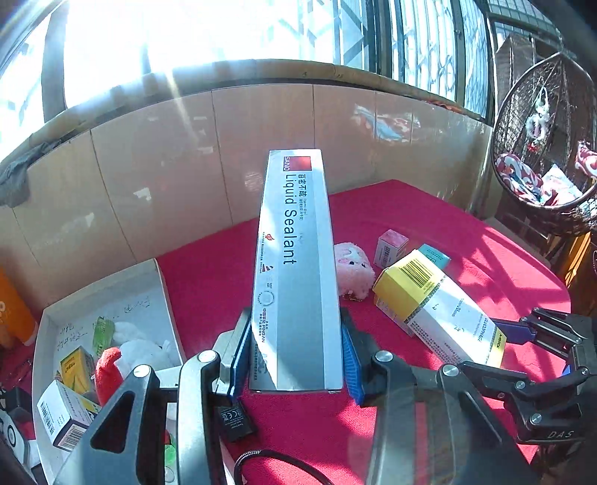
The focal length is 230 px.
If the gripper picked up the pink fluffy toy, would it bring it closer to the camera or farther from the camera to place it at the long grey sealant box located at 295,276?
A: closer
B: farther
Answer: A
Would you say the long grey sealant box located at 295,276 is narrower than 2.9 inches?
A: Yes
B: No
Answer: A
